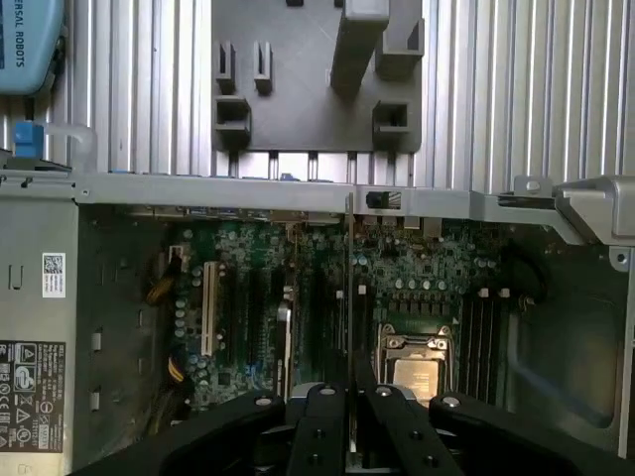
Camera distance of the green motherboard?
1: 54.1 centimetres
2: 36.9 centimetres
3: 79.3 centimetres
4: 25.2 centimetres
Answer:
2
